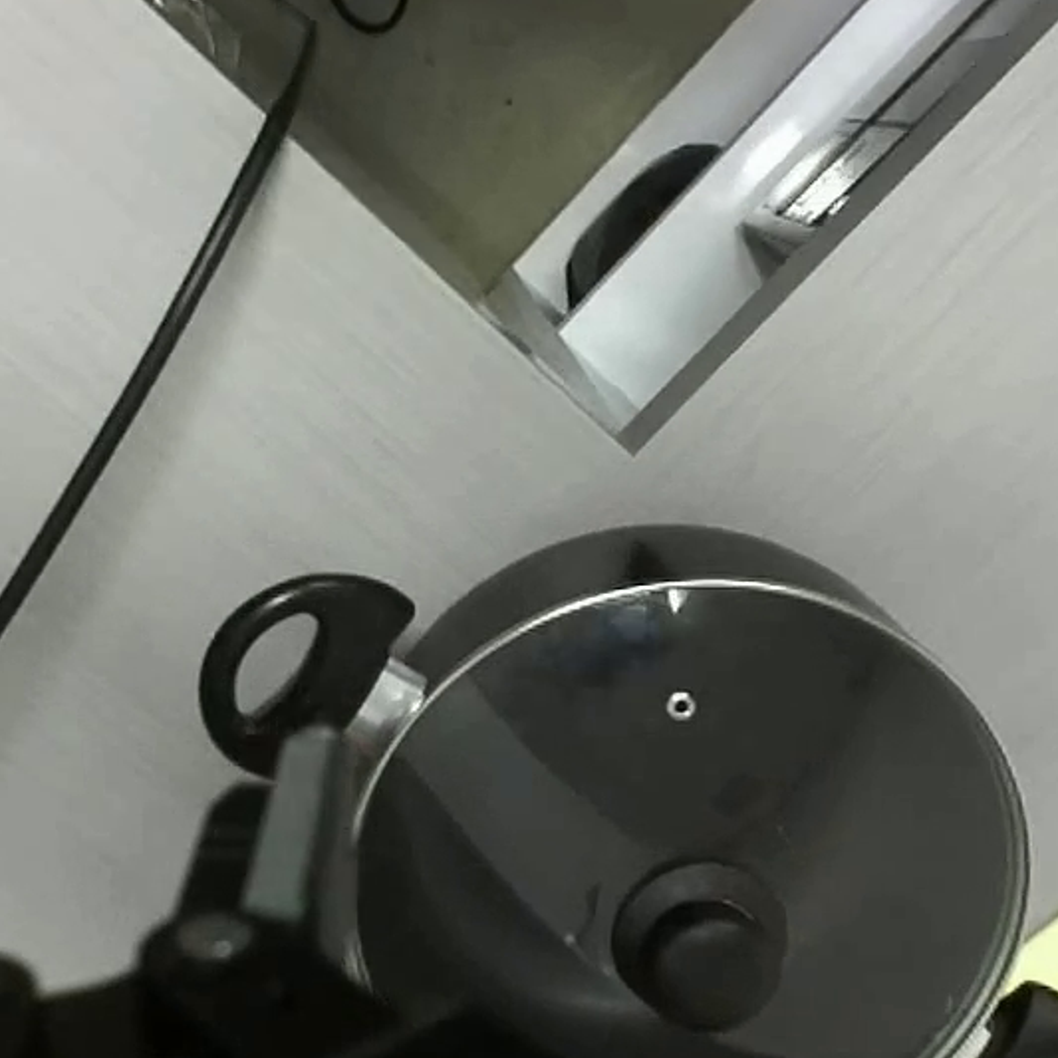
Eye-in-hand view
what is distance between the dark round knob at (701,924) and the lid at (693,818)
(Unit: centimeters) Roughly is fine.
5 cm
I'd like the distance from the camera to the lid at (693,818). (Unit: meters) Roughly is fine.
0.52 m
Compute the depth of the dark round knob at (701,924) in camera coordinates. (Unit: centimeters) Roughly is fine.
49 cm
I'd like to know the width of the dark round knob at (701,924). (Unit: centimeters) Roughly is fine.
6 cm
